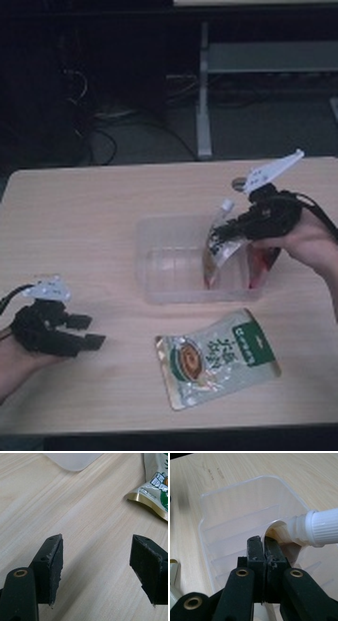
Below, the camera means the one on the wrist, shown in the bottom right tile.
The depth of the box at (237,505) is 24.8 cm.
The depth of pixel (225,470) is 39.9 cm.
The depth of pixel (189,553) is 26.7 cm.
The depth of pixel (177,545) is 27.8 cm.
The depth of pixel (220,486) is 36.2 cm.
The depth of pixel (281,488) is 22.6 cm.
